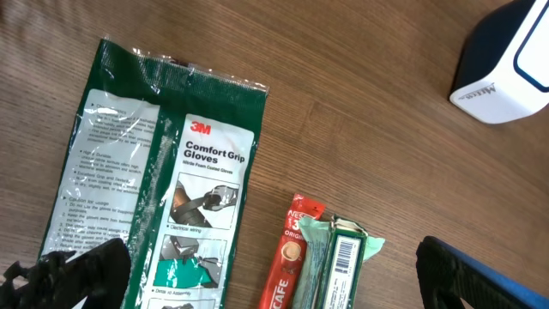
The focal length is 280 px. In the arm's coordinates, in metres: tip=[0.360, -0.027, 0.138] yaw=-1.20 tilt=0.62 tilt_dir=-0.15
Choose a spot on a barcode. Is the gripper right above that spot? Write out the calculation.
Barcode: at (340, 268)
Going straight down, the gripper lands at: (217, 209)
Error right in the picture: about 0.083 m
Error up in the picture: about -0.039 m
Picture right, in the arm's axes = (cos(yaw), sin(yaw)) = (cos(-1.20), sin(-1.20)) = (0.362, -0.932)
Picture up, in the arm's axes = (-sin(yaw), cos(yaw)) = (0.932, 0.362)
Move = error right * picture right + error up * picture up = 0.083 * (0.362, -0.932) + (-0.039) * (0.932, 0.362) = (-0.006, -0.091) m
New position = tip + move = (0.360, -0.027) + (-0.006, -0.091) = (0.354, -0.118) m
Distance to move = sqrt((-0.006)^2 + (-0.091)^2) = 0.091 m
Lined up (within 0.02 m)? 0.091 >= 0.02, so no
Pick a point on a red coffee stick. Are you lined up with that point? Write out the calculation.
Red coffee stick: at (290, 268)
Going straight down, the gripper lands at: (217, 209)
Error right in the picture: about 0.068 m
Error up in the picture: about -0.055 m
Picture right, in the arm's axes = (cos(yaw), sin(yaw)) = (cos(-1.20), sin(-1.20)) = (0.362, -0.932)
Picture up, in the arm's axes = (-sin(yaw), cos(yaw)) = (0.932, 0.362)
Move = error right * picture right + error up * picture up = 0.068 * (0.362, -0.932) + (-0.055) * (0.932, 0.362) = (-0.027, -0.083) m
New position = tip + move = (0.360, -0.027) + (-0.027, -0.083) = (0.333, -0.110) m
Distance to move = sqrt((-0.027)^2 + (-0.083)^2) = 0.087 m
Lined up (within 0.02 m)? 0.087 >= 0.02, so no
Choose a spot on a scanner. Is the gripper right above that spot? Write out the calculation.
Scanner: at (506, 63)
Going straight down, the gripper lands at: (217, 209)
Error right in the picture: about 0.280 m
Error up in the picture: about 0.143 m
Picture right, in the arm's axes = (cos(yaw), sin(yaw)) = (cos(-1.20), sin(-1.20)) = (0.362, -0.932)
Picture up, in the arm's axes = (-sin(yaw), cos(yaw)) = (0.932, 0.362)
Move = error right * picture right + error up * picture up = 0.280 * (0.362, -0.932) + 0.143 * (0.932, 0.362) = (0.235, -0.209) m
New position = tip + move = (0.360, -0.027) + (0.235, -0.209) = (0.595, -0.236) m
Distance to move = sqrt(0.235^2 + (-0.209)^2) = 0.314 m
Lined up (within 0.02 m)? 0.314 >= 0.02, so no
